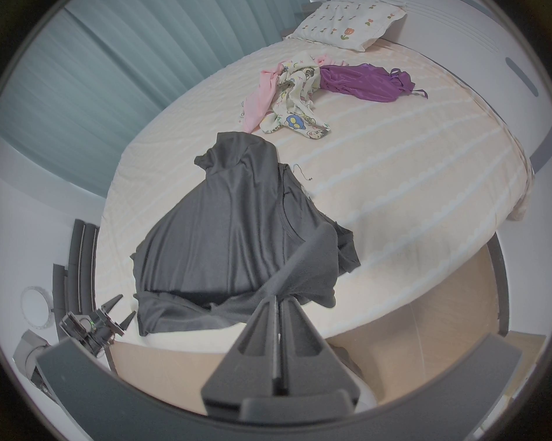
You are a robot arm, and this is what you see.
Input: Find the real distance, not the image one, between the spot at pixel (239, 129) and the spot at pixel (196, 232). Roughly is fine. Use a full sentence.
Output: The real-world distance between the spot at pixel (239, 129) and the spot at pixel (196, 232) is approximately 12 inches.
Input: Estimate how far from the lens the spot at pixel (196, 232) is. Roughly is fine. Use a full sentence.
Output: Measured from the camera, the spot at pixel (196, 232) is 13 inches away.
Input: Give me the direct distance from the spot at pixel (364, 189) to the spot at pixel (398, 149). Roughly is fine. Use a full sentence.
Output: Measured in 3D, the distance from the spot at pixel (364, 189) to the spot at pixel (398, 149) is 5 inches.
